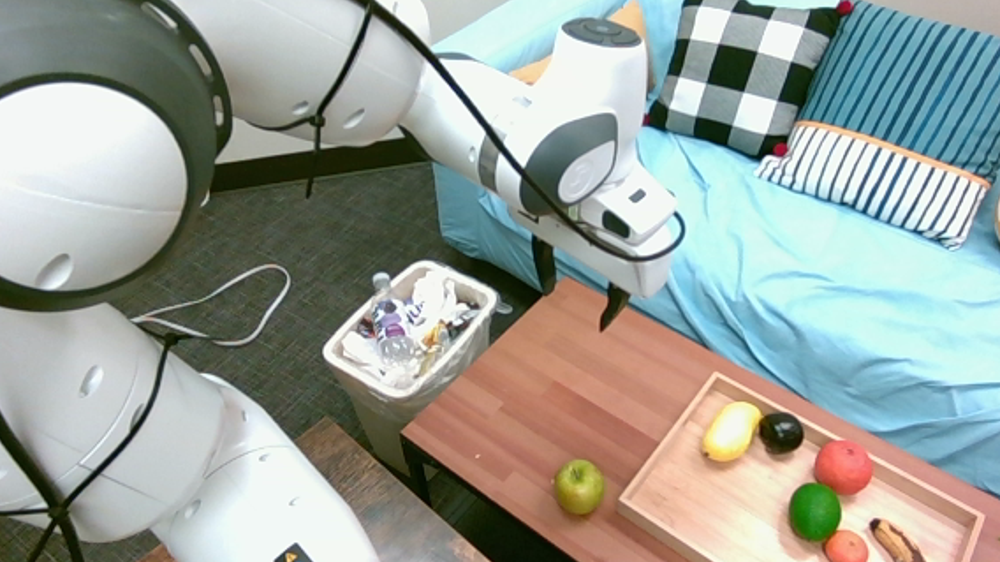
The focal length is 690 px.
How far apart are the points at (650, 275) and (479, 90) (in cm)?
24.6
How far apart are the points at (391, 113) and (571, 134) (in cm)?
20.5
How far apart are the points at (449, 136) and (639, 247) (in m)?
0.211
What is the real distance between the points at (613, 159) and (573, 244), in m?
0.163
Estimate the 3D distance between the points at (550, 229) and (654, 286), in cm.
13.5
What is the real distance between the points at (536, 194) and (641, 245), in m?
0.151
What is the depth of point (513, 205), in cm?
78.7
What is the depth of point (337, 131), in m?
0.379
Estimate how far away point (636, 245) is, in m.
0.666
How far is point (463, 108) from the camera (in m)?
0.579
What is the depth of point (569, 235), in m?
0.744
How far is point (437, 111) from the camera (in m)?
0.588
